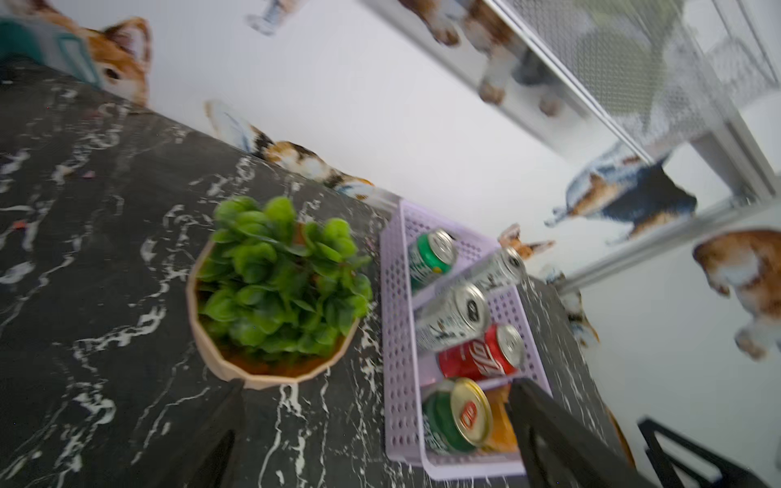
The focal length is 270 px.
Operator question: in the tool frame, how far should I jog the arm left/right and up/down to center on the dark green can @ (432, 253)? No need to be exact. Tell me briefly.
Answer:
It's 7 cm right and 10 cm down.
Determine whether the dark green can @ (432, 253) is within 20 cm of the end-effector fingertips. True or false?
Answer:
False
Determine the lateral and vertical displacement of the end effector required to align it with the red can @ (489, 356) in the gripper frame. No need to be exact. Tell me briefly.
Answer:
Shift 14 cm right and 20 cm down.
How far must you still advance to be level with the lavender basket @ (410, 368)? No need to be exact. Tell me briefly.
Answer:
Around 15 cm forward.
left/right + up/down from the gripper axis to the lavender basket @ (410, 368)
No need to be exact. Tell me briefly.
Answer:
Shift 3 cm right and 18 cm down.
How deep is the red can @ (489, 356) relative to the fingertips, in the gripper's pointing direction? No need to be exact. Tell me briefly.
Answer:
Around 19 cm forward.
